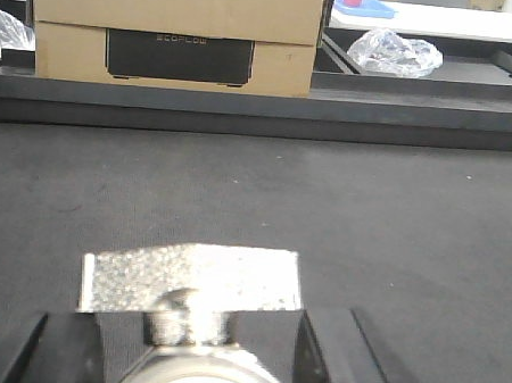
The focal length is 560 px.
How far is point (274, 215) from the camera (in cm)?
74.6
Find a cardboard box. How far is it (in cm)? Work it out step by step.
Location: (132, 14)
Edges: (34, 5), (318, 29)
Size in the image = √((318 − 34)² + (29 − 5)²) = 285 px
True size ≈ 43.9 cm
Depth = focal length × true size / size in the image = 560 × 43.9 / 285 = 86.3 cm
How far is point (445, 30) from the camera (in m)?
1.932
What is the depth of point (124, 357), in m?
0.431
